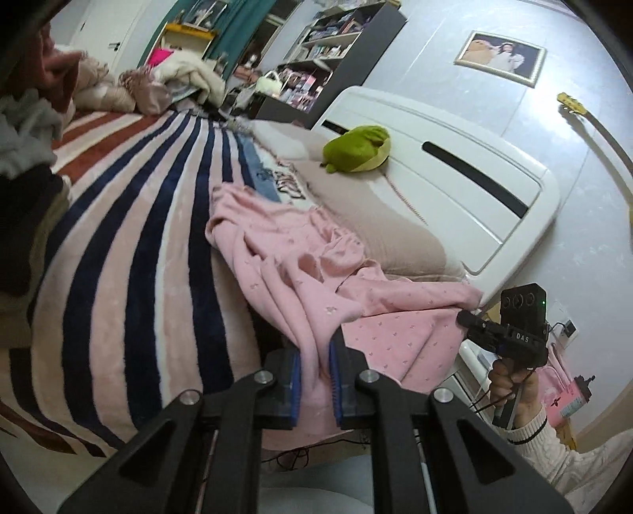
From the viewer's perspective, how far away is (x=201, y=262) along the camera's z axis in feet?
0.96

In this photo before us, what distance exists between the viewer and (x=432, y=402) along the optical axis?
0.06 meters

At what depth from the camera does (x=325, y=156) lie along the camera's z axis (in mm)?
871

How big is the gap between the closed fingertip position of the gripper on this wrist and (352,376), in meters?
0.05

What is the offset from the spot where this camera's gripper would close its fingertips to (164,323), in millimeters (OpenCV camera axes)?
(-145, 19, 68)

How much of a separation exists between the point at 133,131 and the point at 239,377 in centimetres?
81.4

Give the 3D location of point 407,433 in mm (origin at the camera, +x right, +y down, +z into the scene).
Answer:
(25, 45, 51)

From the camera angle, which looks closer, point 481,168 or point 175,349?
point 175,349

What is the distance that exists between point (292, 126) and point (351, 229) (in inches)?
45.02

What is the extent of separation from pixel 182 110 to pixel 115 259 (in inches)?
71.94

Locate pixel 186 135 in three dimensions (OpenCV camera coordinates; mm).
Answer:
(-480, -499, 724)

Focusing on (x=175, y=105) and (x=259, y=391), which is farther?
(x=175, y=105)

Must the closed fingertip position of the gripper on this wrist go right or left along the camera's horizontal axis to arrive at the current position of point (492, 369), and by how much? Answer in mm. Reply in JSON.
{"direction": "right", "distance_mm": 263}

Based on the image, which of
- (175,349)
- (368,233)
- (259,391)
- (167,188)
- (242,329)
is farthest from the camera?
(368,233)

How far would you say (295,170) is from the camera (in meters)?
0.89

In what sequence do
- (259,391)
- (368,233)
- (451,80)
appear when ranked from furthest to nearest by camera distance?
(451,80) → (368,233) → (259,391)

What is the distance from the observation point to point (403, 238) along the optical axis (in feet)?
1.82

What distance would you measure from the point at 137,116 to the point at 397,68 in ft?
5.17

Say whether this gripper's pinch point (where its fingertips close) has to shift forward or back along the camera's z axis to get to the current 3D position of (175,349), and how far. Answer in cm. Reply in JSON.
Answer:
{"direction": "forward", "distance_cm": 5.7}

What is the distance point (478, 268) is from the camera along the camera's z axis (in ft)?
2.24

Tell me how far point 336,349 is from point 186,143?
0.84m

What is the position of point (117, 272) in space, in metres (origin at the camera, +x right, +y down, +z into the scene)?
(-0.215, 0.004, 0.202)

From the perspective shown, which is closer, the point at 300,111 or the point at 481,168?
the point at 481,168

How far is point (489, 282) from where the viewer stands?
64.9 centimetres

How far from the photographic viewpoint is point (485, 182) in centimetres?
68.4

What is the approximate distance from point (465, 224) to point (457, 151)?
321mm

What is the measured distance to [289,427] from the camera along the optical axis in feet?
0.21
